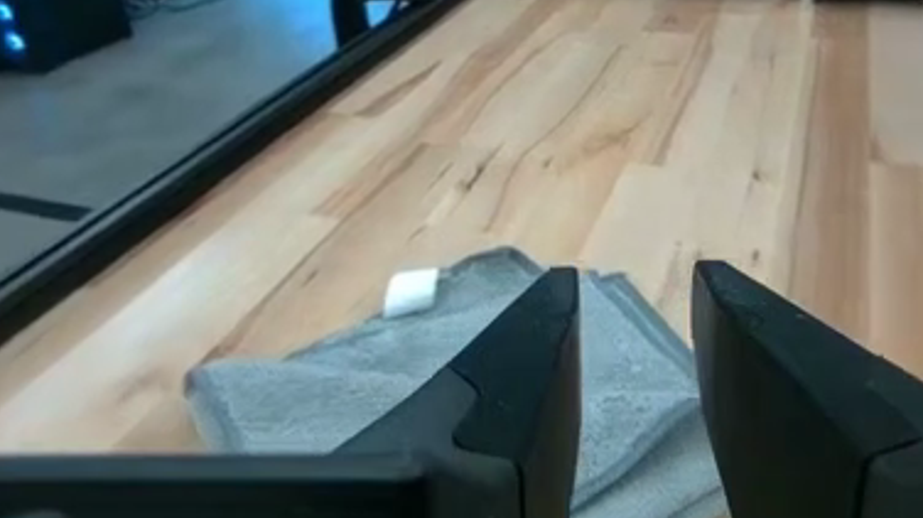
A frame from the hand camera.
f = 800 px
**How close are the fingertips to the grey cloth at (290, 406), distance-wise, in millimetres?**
207 millimetres from the fingertips.

